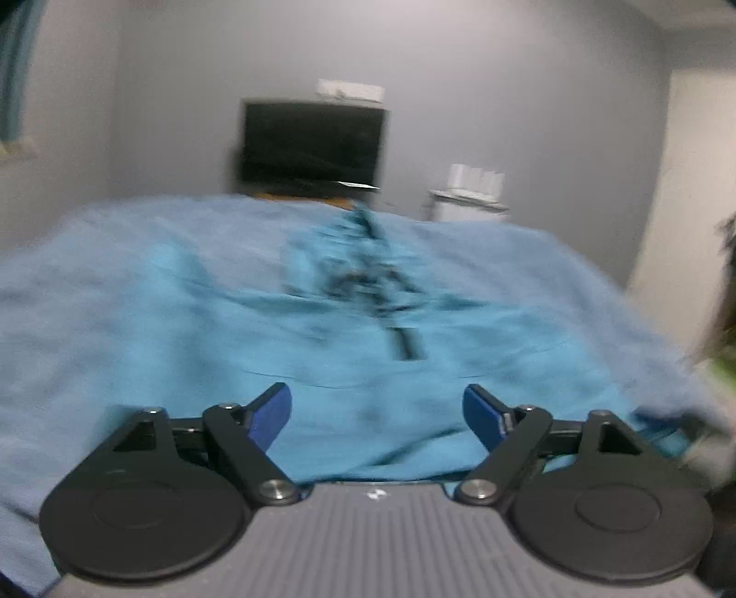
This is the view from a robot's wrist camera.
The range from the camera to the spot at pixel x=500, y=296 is 686 mm.
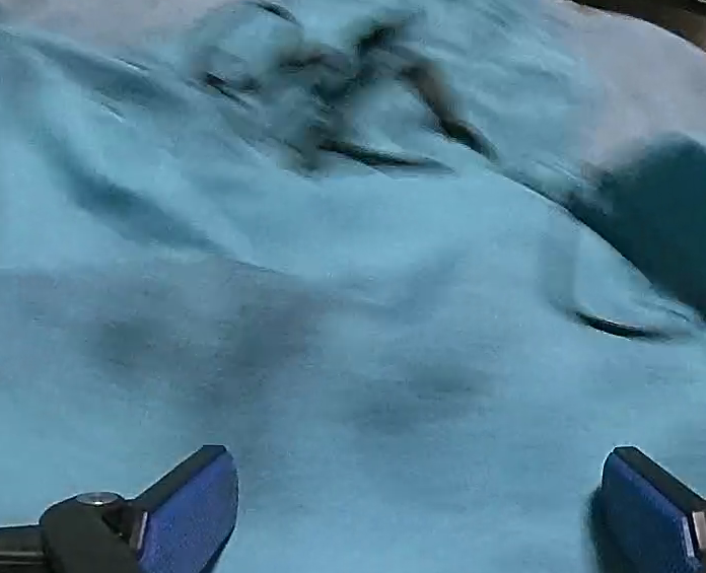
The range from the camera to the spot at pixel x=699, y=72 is 734 mm.
